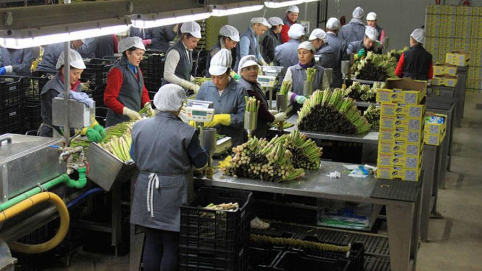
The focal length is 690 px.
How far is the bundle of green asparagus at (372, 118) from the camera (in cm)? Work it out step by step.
Endpoints: (373, 104), (371, 129)
Actual span ≈ 26.2 cm
Span in the image = √((373 - 371)² + (129 - 104)²) = 25 px
Depth = focal length × actual span / span in the image = 690 × 26.2 / 25 = 723.1 cm
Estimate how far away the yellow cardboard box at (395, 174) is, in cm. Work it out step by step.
Endpoints: (376, 172), (420, 175)
Actual span ≈ 32.8 cm
Span in the image = √((420 - 376)² + (175 - 172)²) = 44 px
Depth = focal length × actual span / span in the image = 690 × 32.8 / 44 = 514.4 cm
